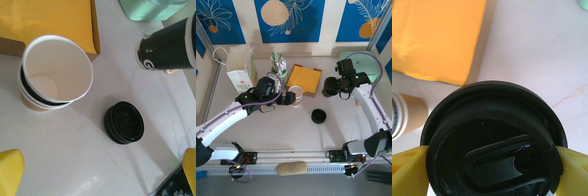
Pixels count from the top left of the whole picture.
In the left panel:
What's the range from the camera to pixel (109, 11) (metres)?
Approx. 0.468 m.
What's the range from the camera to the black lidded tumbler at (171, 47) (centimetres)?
Approx. 23.8 cm.
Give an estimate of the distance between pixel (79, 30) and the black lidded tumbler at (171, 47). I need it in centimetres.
Approx. 19.6 cm.
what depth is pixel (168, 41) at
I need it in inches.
Approx. 9.5 in.
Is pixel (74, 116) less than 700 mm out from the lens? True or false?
True.
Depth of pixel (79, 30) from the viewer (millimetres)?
Approx. 344 mm.
